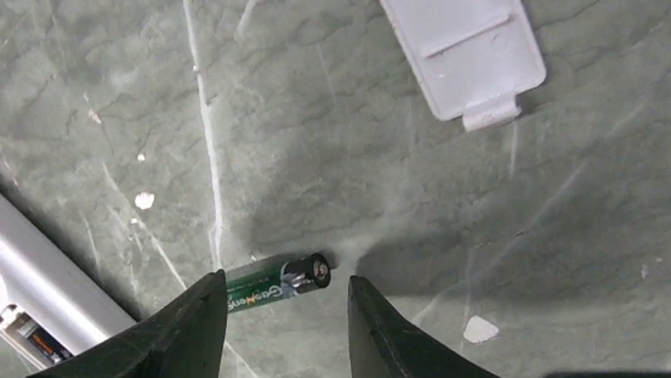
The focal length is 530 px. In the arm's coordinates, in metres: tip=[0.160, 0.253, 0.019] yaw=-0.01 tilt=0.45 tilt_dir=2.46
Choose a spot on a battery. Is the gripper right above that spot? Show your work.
Battery: at (272, 281)
Where the gripper would land: (285, 284)
Gap right in the picture ~ -0.004 m
Gap up in the picture ~ -0.001 m
Picture right, in the arm's axes = (cos(yaw), sin(yaw)) = (cos(-0.01), sin(-0.01)) = (1.000, -0.010)
Picture up, in the arm's axes = (-sin(yaw), cos(yaw)) = (0.010, 1.000)
Move = gap right * picture right + gap up * picture up = -0.004 * (1.000, -0.010) + (-0.001) * (0.010, 1.000) = (-0.004, -0.001) m
New position = tip + move = (0.160, 0.253) + (-0.004, -0.001) = (0.156, 0.252) m
Distance to move = sqrt((-0.004)**2 + (-0.001)**2) = 0.004 m
Lined up (within 0.02 m)? 0.004 < 0.02, so yes
